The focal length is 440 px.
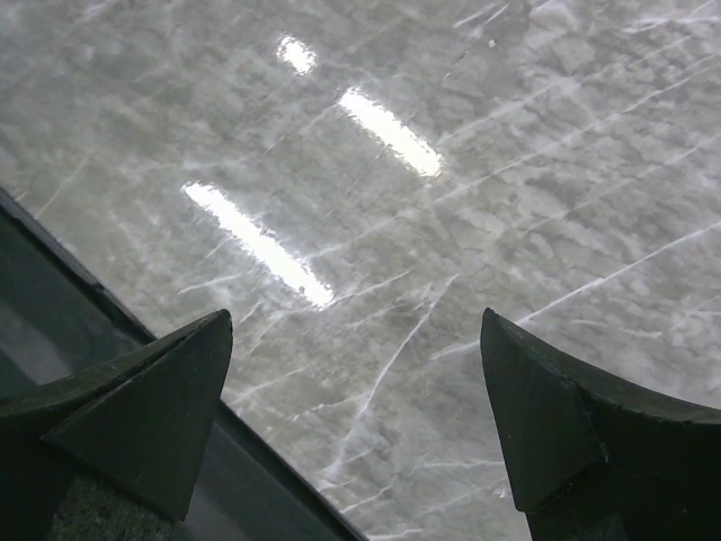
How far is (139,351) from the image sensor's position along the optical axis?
0.350 feet

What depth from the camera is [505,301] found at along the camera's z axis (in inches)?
9.45

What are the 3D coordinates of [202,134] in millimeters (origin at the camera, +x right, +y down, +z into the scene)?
(-99, -79, 262)

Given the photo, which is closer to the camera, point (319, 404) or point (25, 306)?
point (319, 404)

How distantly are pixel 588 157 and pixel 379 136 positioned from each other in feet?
0.368

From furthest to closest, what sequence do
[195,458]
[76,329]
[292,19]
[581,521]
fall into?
[76,329]
[292,19]
[195,458]
[581,521]

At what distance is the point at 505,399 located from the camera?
12.1 cm

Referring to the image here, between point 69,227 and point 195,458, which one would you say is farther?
point 69,227

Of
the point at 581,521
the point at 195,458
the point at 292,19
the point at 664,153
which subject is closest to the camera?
the point at 581,521

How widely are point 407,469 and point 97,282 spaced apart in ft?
0.721

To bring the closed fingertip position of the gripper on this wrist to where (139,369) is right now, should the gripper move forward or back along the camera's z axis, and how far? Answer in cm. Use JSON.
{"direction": "back", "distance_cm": 5.5}

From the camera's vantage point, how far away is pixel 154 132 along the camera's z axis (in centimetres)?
26.7

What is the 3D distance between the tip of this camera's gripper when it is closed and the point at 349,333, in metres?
0.105

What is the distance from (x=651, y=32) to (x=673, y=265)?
0.121 m

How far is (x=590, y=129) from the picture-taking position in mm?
232

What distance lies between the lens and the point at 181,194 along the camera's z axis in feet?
0.870

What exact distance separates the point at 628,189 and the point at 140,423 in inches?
9.48

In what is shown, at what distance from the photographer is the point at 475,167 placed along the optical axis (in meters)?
0.240

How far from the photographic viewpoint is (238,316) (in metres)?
0.262

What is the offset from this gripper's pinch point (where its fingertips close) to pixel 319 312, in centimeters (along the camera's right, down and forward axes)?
(-2.3, 0.7, 10.6)

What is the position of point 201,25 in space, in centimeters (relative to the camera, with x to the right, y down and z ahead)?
(-10.0, -14.4, 26.1)

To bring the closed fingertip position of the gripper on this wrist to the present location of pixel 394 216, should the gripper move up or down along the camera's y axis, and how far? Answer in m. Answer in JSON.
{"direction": "up", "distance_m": 0.047}

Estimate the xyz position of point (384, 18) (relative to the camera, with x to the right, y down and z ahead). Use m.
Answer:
(0.009, -0.139, 0.245)

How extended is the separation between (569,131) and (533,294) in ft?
0.291

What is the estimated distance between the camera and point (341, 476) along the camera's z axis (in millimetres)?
255

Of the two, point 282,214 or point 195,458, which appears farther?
point 282,214

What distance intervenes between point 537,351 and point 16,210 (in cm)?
32.5
